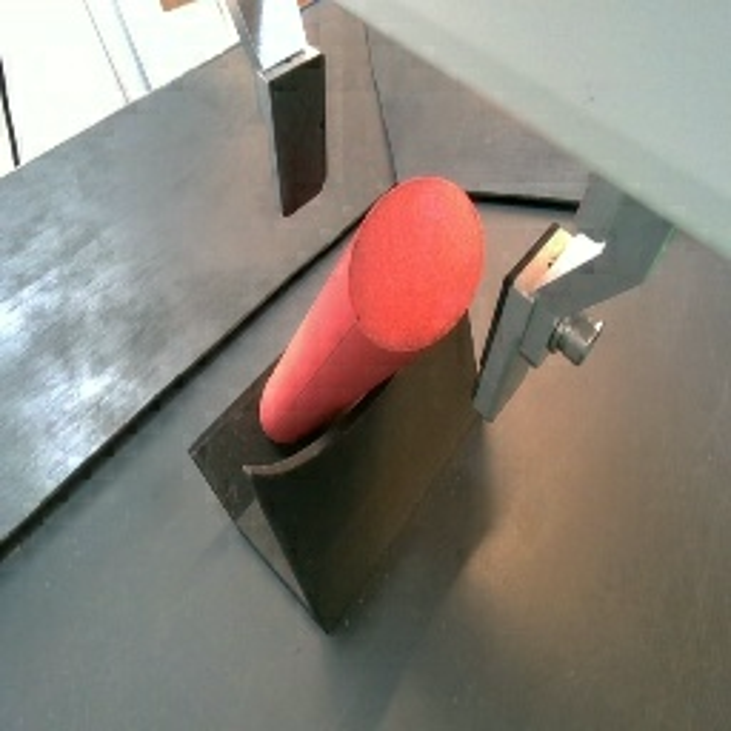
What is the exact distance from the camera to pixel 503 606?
173 mm

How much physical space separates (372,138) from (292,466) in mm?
397

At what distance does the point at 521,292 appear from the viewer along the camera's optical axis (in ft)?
0.351

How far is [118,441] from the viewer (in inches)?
13.60

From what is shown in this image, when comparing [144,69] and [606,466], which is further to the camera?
[144,69]

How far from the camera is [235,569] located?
0.228 meters

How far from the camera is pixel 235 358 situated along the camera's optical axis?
0.365 metres

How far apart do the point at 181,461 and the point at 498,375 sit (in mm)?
244

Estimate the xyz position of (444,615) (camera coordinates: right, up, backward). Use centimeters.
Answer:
(3.5, -7.4, -17.9)

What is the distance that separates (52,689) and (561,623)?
23.6 cm

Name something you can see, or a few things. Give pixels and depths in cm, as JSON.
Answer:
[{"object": "fixture", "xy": [358, 529], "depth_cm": 18.9}]

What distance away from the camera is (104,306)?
1.171ft

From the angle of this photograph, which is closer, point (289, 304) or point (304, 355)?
point (304, 355)

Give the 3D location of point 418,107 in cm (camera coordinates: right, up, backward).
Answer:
(6.3, 20.3, -46.1)

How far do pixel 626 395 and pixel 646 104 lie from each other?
0.187 meters

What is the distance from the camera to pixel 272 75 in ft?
0.432

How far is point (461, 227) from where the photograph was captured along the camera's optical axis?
0.452ft

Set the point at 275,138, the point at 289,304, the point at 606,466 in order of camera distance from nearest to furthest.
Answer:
the point at 275,138 → the point at 606,466 → the point at 289,304
